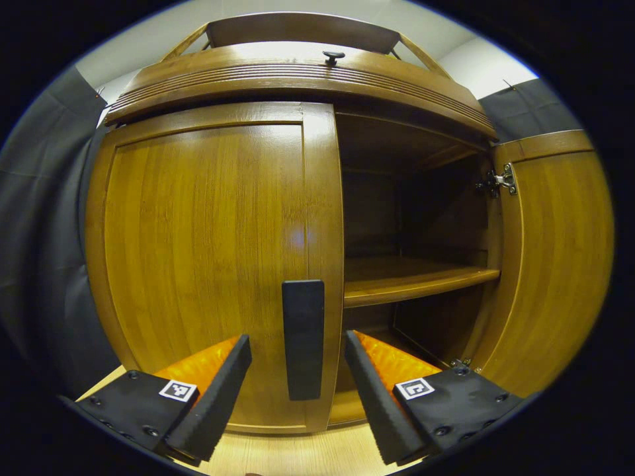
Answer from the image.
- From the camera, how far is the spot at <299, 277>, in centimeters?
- 18.5 centimeters.
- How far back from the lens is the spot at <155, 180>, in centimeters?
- 14.8 centimeters.
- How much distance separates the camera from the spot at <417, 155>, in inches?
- 13.0 inches.
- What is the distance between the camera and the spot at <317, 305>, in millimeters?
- 171 millimeters.
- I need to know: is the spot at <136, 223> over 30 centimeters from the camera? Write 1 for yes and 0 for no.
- 0
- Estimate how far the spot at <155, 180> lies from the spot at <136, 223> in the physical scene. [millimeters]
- 51 millimeters.
